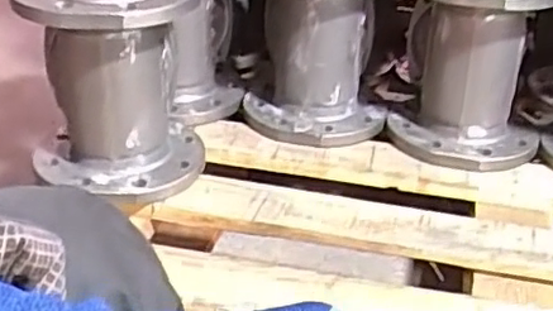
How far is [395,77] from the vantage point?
1.14 metres

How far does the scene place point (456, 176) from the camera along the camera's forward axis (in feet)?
2.94

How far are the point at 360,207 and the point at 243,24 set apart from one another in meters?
0.40

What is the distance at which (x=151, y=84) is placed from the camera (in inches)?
31.87

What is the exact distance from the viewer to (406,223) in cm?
80.4

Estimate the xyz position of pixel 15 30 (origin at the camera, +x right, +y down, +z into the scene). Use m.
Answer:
(-0.546, -0.261, 1.611)

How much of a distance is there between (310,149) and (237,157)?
91mm

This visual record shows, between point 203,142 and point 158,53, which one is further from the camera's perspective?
point 203,142

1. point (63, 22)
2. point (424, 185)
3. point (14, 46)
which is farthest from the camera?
point (14, 46)

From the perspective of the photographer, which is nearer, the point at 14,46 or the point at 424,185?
the point at 424,185

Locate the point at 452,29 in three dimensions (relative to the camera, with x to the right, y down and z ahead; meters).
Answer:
(0.202, -0.144, 0.870)

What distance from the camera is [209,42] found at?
100.3cm

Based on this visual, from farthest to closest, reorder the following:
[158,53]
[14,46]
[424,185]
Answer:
[14,46] → [424,185] → [158,53]

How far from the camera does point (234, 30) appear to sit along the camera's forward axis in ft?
3.63

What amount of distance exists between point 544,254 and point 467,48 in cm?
25.2

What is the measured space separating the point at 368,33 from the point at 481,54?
16.3 cm

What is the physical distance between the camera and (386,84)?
1135 mm

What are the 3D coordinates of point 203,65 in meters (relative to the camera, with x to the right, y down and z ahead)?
(-0.097, -0.120, 1.014)

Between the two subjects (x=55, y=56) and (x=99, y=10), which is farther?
(x=55, y=56)

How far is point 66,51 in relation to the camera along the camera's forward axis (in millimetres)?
806

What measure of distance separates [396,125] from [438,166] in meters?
0.09

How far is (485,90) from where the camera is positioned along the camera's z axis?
92.4cm

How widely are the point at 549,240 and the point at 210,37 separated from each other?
492 mm
